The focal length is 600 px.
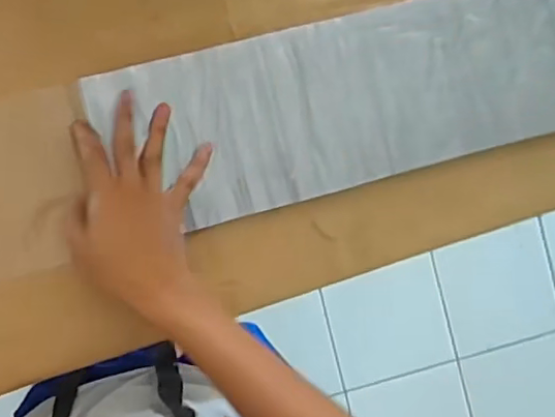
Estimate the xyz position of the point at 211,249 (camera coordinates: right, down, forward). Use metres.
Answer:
(-0.061, 0.036, 0.521)

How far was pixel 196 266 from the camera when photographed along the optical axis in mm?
516

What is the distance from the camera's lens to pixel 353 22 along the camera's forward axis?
1.793ft

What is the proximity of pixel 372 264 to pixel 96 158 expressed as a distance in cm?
27.4

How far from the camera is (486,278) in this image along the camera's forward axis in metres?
1.578

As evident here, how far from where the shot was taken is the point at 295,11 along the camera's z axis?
21.37 inches

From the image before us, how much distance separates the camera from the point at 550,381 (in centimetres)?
165.1

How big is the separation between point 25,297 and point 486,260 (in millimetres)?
1288

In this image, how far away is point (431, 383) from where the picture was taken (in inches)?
63.25

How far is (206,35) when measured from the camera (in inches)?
20.89

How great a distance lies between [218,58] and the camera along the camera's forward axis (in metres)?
0.515

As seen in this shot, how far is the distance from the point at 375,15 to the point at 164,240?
0.904ft

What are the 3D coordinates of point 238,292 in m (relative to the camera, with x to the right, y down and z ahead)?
(-0.038, 0.074, 0.531)

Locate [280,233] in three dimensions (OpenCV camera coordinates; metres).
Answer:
(-0.002, 0.022, 0.547)

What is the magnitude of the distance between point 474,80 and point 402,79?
0.233ft

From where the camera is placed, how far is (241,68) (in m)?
0.520

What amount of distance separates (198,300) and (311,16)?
10.72 inches

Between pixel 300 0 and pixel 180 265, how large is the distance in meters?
0.261
